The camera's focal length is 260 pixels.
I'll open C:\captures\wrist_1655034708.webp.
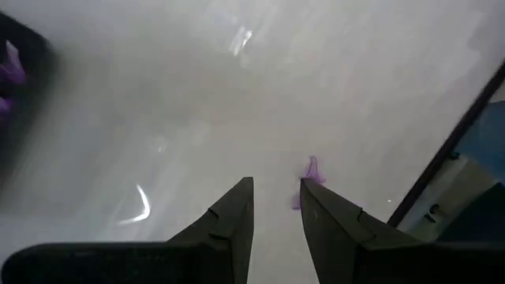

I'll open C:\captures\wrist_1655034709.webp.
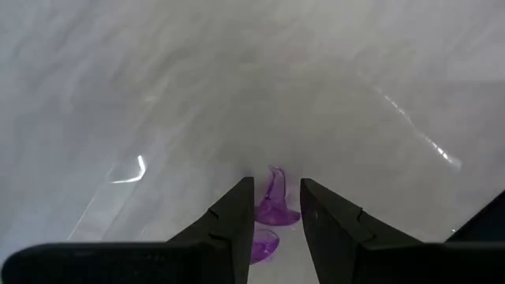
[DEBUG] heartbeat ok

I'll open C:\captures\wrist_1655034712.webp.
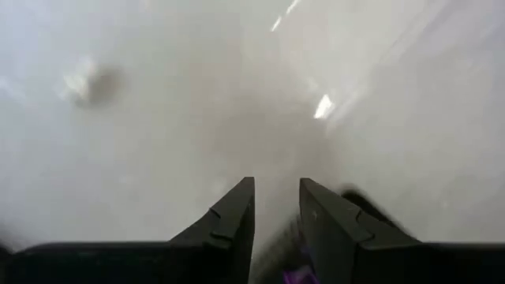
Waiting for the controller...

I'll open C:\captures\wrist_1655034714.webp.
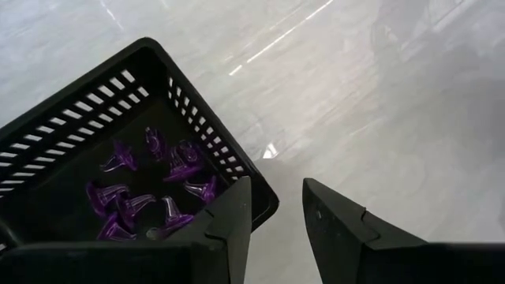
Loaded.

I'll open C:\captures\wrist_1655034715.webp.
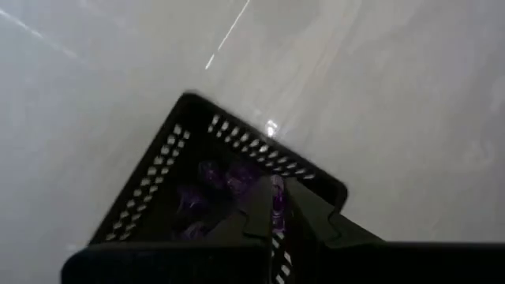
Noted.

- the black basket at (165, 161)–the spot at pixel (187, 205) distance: 4.4 cm
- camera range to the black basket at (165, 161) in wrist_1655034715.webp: 16.1 cm
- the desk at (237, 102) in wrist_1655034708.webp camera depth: 19.7 cm
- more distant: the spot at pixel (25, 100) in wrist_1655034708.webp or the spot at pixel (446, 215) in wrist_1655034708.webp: the spot at pixel (446, 215) in wrist_1655034708.webp
